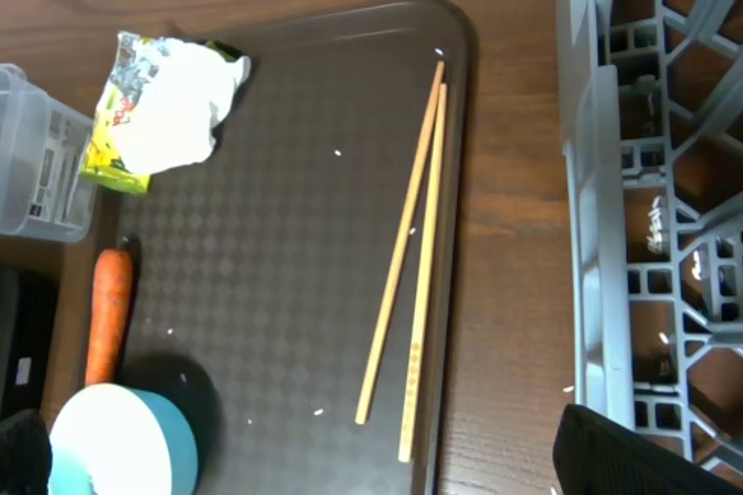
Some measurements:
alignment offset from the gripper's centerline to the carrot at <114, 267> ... 15 centimetres left / 9 centimetres down
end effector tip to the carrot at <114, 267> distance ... 34 centimetres
